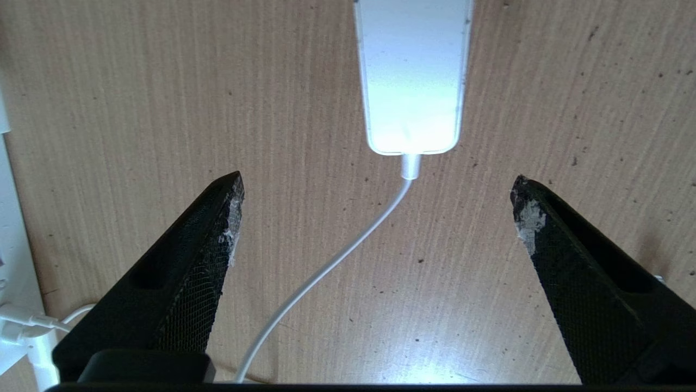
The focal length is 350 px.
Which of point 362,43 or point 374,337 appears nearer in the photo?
point 362,43

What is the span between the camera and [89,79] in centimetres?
16.3

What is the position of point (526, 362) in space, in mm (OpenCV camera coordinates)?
(103, 92, 198)

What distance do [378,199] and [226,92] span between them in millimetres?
84

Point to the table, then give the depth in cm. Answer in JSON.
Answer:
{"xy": [136, 109], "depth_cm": 16.6}

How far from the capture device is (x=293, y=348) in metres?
0.22

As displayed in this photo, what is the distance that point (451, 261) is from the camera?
17.6cm

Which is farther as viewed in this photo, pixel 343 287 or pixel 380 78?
pixel 343 287

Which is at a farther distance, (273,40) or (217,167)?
(217,167)

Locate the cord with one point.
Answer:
(336, 262)

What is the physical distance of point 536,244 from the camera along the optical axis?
9.8 cm

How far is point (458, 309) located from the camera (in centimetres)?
18.9

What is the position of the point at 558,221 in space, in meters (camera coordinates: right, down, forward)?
(0.053, 0.005, 0.087)

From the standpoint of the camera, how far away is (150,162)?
17.7 cm

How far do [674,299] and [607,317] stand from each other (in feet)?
0.04

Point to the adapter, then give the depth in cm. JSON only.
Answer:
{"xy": [414, 81], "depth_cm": 9.6}

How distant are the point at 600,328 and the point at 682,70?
11.7 centimetres

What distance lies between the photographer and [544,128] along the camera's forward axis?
0.14 metres

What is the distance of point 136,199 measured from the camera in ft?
0.62

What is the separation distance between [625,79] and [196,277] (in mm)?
163
